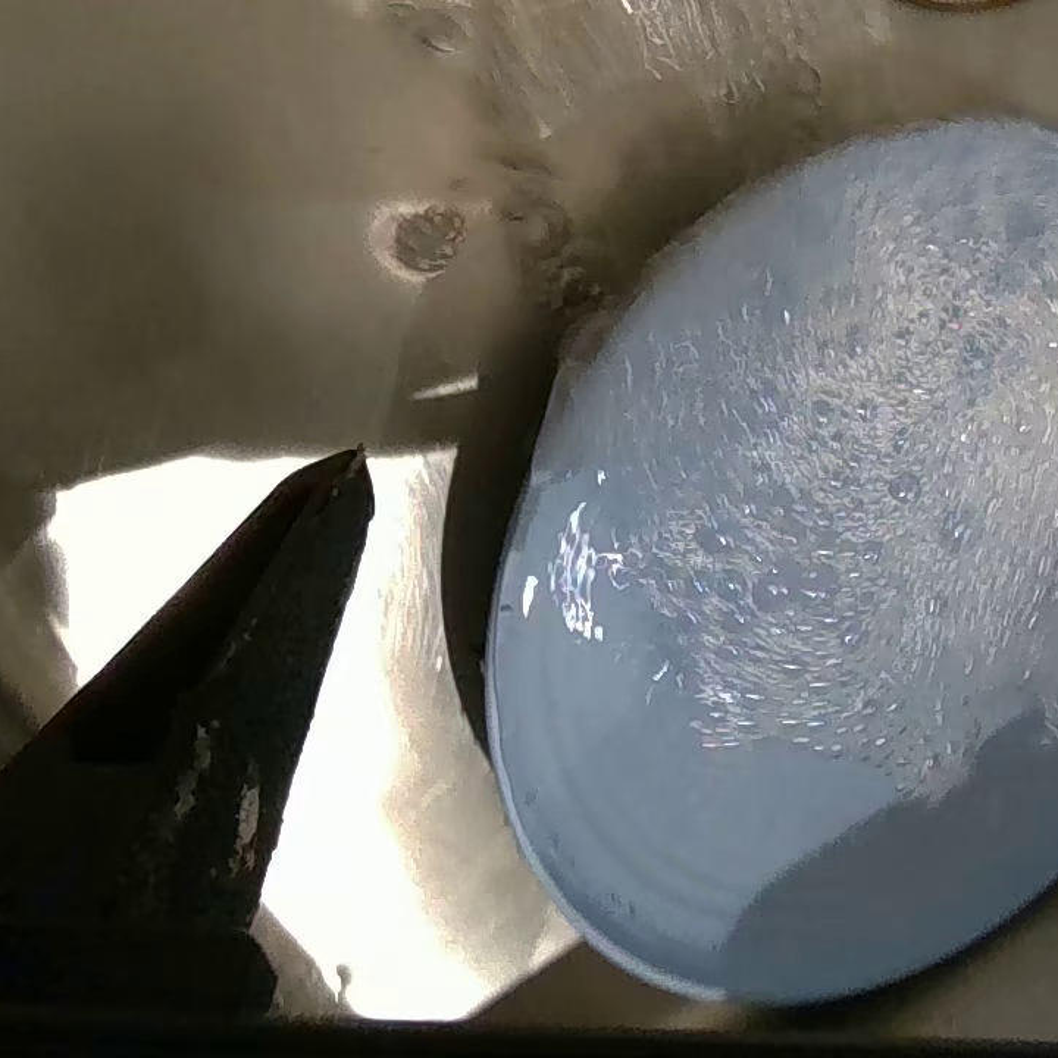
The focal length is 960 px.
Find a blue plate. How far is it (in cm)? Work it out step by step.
Location: (923, 350)
Edge pixels: (668, 988), (1048, 132)
Size in the image = sqrt((1048 - 668)^2 + (988 - 132)^2) = 937 px
Real size: about 19.3 cm
Distance = focal length * real size / size in the image = 960 * 19.3 / 937 = 19.8 cm
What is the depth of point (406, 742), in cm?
19.4
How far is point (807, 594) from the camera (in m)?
0.207
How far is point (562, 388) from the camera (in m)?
0.174
